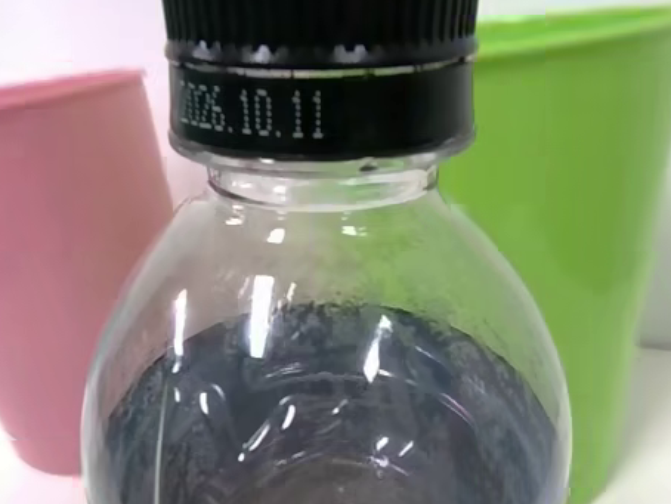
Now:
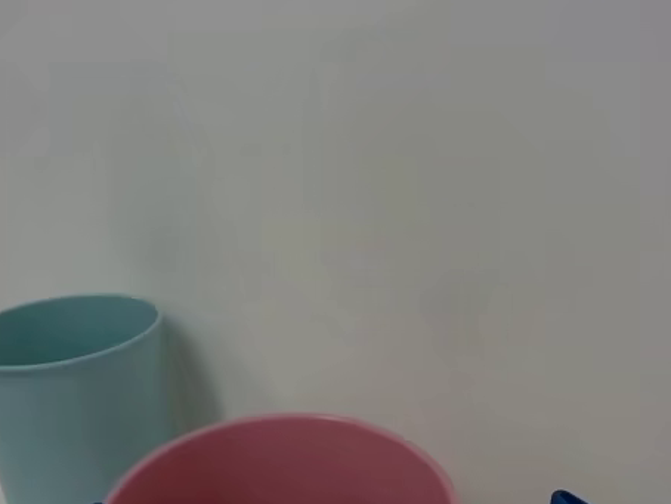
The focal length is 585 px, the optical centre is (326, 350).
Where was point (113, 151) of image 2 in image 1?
out of view
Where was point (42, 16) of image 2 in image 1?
out of view
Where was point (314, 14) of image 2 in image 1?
out of view
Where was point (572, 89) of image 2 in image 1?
out of view
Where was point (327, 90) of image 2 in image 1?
out of view
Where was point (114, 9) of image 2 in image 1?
out of view
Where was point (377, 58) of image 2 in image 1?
out of view
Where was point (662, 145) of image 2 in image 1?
out of view
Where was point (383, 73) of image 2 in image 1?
out of view
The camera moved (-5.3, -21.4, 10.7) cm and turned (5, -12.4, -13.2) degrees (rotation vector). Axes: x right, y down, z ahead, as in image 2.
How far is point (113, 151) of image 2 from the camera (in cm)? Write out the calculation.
In image 1: out of view, so can't triangulate
Estimated depth ≈ 52.0 cm
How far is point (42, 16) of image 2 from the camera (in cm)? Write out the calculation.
In image 1: out of view, so can't triangulate
Estimated depth ≈ 51.7 cm
